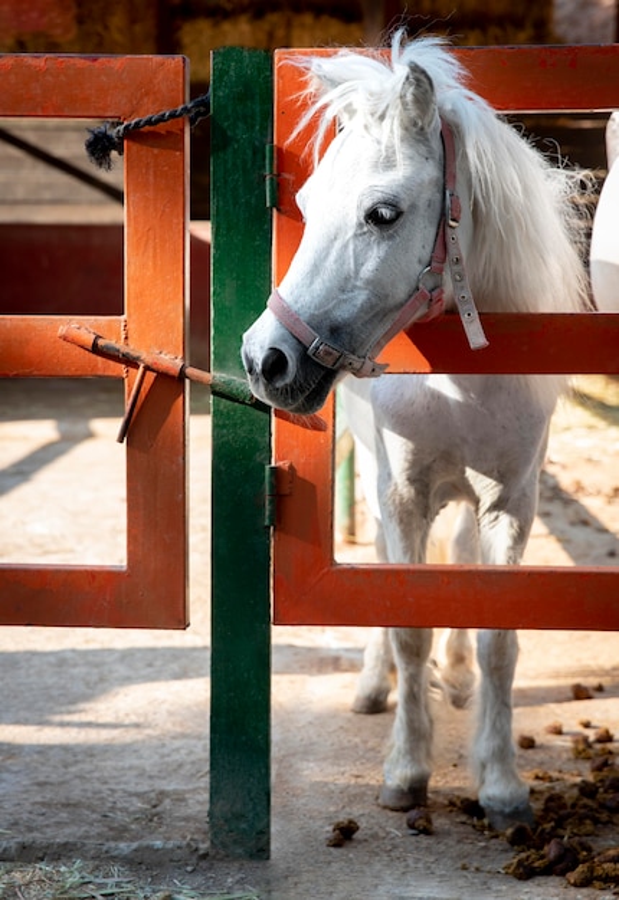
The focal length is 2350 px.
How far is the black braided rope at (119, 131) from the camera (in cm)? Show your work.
Opposite edges: (87, 155), (210, 94)
Physical span ≈ 25.7 cm
Apparent span = √((210 - 87)² + (155 - 94)²) = 137 px
Distance from the camera = focal length · physical span / apparent span = 2350 · 25.7 / 137 = 440.8 cm
